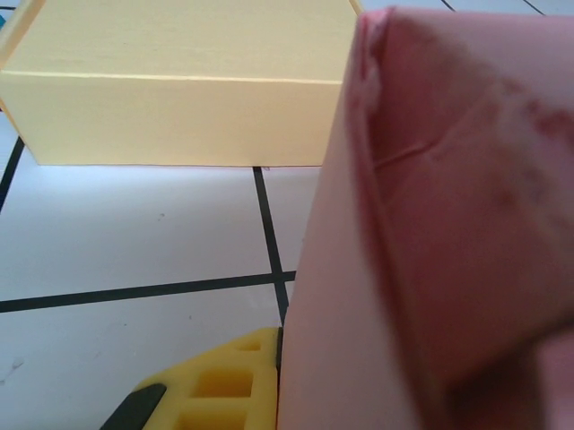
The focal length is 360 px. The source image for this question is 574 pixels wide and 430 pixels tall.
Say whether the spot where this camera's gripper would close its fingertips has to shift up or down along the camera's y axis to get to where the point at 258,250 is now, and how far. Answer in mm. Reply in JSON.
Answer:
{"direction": "up", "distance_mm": 22}

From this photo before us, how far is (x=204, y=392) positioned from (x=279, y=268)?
63mm

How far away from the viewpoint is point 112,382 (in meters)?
0.10

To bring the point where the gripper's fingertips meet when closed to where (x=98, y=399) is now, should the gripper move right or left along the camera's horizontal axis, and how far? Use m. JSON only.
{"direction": "left", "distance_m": 0.054}

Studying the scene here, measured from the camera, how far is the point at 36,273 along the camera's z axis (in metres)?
0.12

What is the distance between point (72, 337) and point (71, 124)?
0.253ft

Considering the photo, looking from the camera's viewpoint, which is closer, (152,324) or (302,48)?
(152,324)

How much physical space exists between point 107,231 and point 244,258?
5.2cm

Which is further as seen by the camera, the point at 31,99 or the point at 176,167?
the point at 176,167

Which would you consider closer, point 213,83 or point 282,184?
point 213,83

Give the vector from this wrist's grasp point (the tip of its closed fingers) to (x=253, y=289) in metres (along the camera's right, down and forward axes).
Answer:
(-0.013, -0.009, 0.031)

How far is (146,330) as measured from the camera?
111mm

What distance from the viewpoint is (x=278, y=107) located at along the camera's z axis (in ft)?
0.45

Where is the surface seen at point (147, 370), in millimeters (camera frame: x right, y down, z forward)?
(-41, 45, 104)

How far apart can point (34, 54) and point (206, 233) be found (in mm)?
86

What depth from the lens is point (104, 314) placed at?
0.11m

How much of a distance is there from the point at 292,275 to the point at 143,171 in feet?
0.26

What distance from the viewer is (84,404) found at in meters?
0.10

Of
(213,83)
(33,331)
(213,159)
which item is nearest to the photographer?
(33,331)

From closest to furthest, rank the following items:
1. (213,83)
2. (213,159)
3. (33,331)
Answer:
(33,331)
(213,83)
(213,159)

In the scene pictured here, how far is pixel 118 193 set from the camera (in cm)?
14.2

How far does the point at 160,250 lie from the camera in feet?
0.42

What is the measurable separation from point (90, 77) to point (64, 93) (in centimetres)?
1.2

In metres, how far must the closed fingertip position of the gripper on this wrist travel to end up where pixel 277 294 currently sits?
0.03

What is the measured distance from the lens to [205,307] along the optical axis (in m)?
0.12

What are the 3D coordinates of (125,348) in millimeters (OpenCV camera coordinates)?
(-49, 40, 107)

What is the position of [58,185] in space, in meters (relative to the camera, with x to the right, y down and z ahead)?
(-0.090, -0.012, 0.140)
